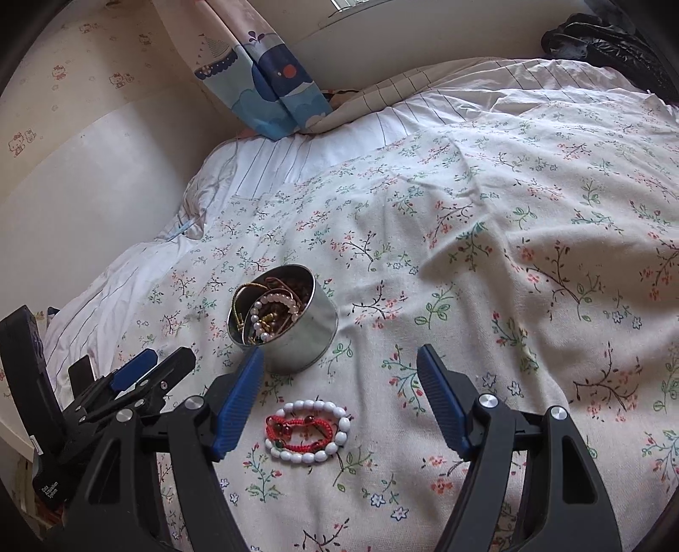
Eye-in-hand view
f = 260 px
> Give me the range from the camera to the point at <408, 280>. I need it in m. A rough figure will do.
I'd say 0.23 metres.
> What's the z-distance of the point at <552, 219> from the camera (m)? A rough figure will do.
I'd say 0.16 metres.
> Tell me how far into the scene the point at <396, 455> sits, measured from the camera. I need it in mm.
Its depth is about 129 millimetres.
